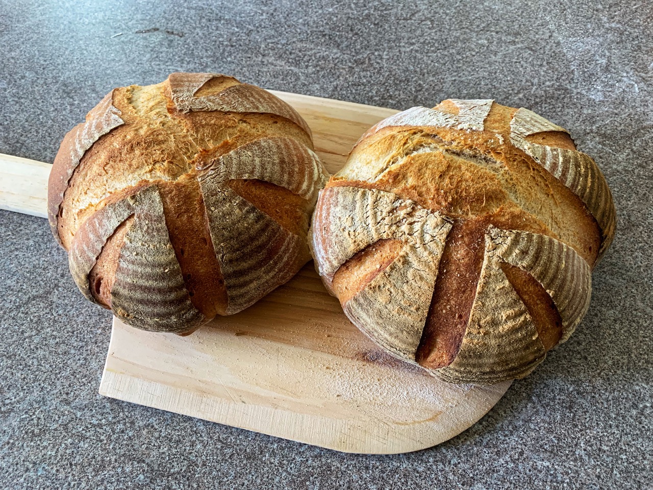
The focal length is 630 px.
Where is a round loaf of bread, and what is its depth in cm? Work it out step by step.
Location: (463, 238)
Endpoints: (309, 238), (612, 236)
Span in pixels = √((612 - 309)² + (238 - 236)²) = 303 px
Actual span ≈ 21.0 cm
Distance from the camera = focal length · actual span / span in pixels = 630 · 21.0 / 303 = 43.7 cm
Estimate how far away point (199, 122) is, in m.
0.466
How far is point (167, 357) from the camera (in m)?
0.497
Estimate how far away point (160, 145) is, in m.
0.453
